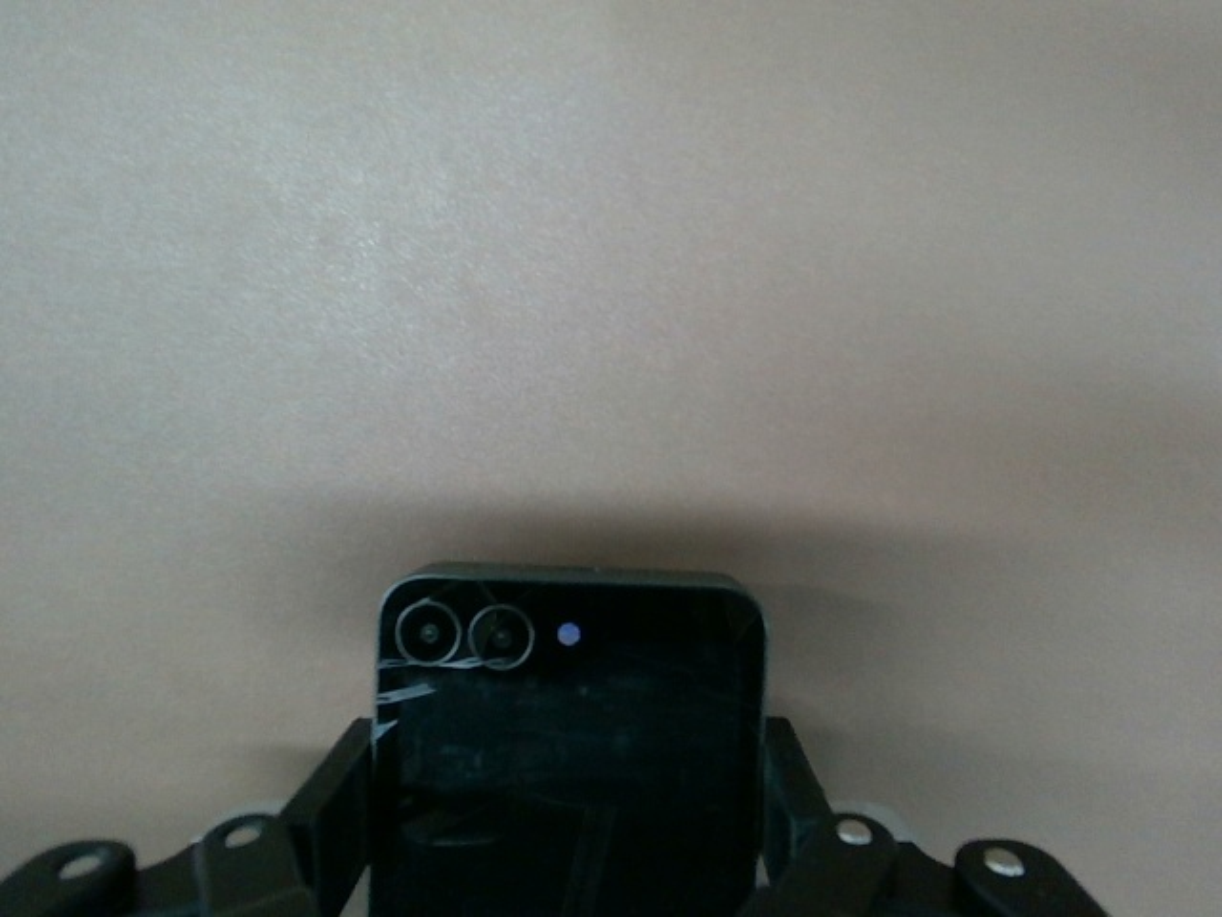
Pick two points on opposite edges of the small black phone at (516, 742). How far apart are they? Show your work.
Real span ≈ 6.9 cm
Opposite edges: (375, 738), (760, 750)
Apparent span = √((760 − 375)² + (750 − 738)²) = 385 px
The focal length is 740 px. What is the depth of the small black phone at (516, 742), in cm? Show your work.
Distance from the camera = focal length × real span / apparent span = 740 × 6.9 / 385 = 13.3 cm
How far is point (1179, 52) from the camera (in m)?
0.169
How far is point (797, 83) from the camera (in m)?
0.161
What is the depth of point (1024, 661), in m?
0.176
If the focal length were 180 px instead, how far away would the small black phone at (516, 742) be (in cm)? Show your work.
Distance from the camera = focal length × real span / apparent span = 180 × 6.9 / 385 = 3.2 cm
